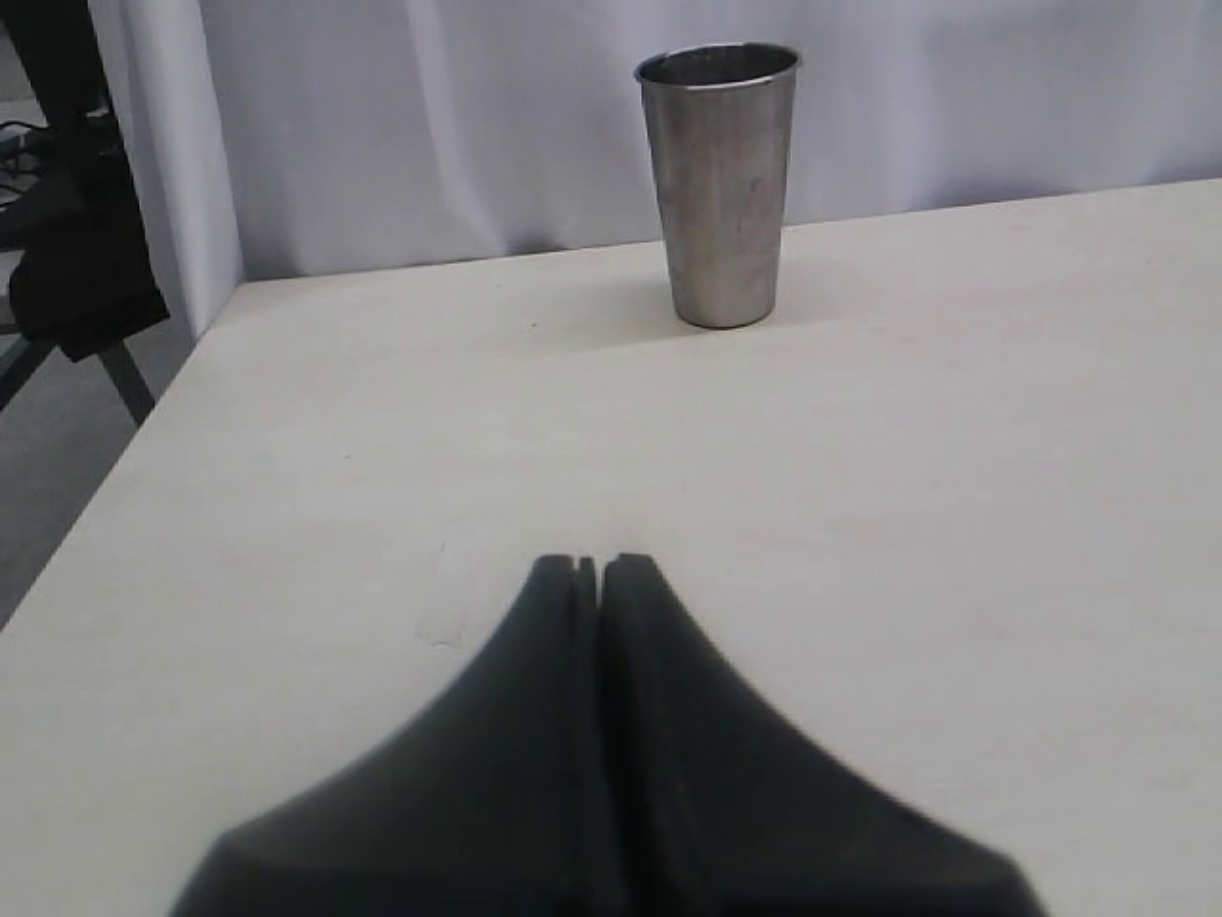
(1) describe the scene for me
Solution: A tapered, open-topped metal cup stands upright near the back of a pale tabletop, which is otherwise mostly clear. Dark gripper fingers come in from the bottom of the frame, closed together. A whitish curtain hangs behind the table, with some dark equipment and grey floor visible at the left.
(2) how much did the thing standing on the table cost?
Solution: I can't tell its price from a photo.
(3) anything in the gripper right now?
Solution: No, nothing between the fingers
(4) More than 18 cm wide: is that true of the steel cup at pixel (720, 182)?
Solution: no
